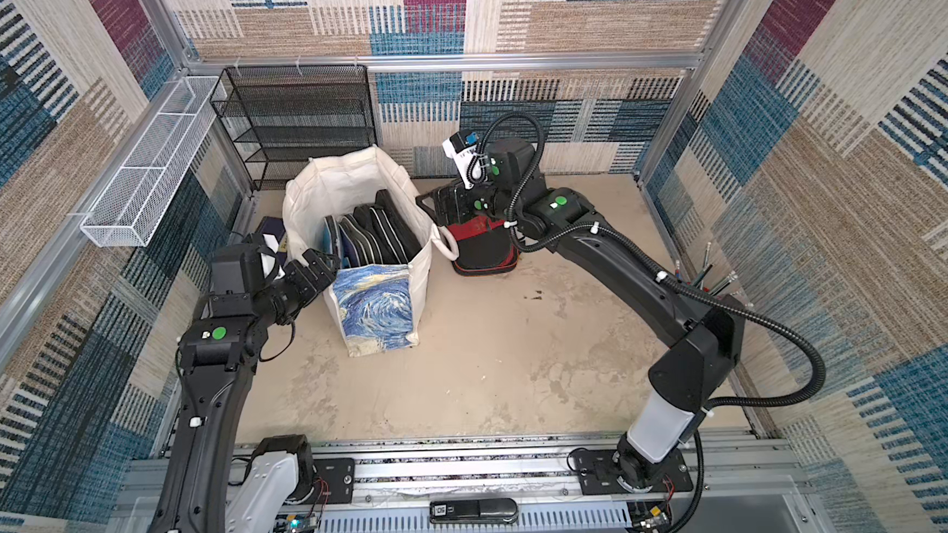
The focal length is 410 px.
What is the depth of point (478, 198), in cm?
66.2
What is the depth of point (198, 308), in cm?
53.0
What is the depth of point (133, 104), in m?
0.799
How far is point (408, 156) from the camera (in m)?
1.212
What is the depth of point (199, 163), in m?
1.026
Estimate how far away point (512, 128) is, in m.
1.142
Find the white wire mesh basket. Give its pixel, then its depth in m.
(134, 203), 0.725 m
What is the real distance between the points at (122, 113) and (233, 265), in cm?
48.6
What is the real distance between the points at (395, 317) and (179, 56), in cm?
75.0
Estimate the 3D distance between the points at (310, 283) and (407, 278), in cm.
18.0
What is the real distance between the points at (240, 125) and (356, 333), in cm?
65.6
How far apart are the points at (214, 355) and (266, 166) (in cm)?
78.7
